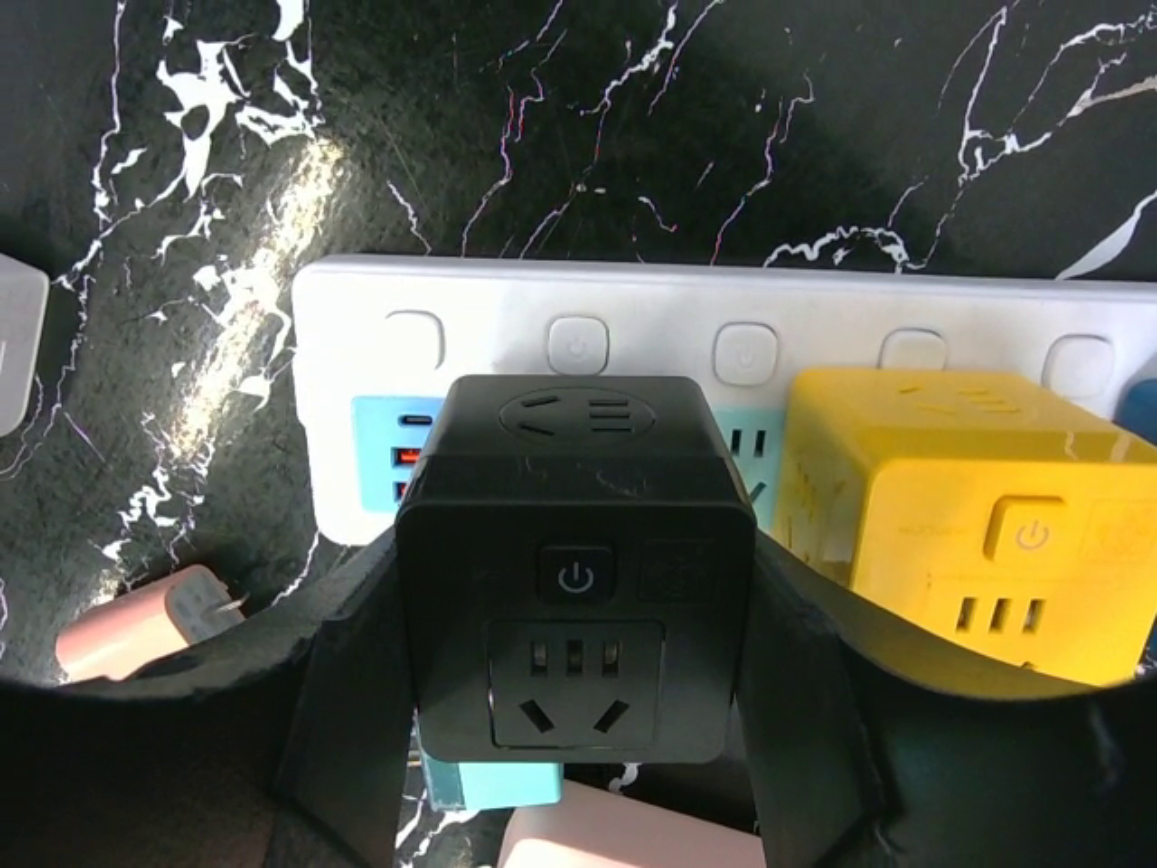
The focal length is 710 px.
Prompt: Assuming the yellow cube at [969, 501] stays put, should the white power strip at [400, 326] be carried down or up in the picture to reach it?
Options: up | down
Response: down

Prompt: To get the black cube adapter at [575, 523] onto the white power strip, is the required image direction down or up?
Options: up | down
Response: up

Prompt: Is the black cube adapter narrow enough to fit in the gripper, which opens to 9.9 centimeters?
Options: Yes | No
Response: Yes

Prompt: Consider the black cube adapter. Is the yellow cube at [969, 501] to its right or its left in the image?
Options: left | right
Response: right

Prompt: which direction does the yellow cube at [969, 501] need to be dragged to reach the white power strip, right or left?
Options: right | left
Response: left

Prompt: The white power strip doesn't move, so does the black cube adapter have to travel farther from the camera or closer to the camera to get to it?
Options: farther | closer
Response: farther

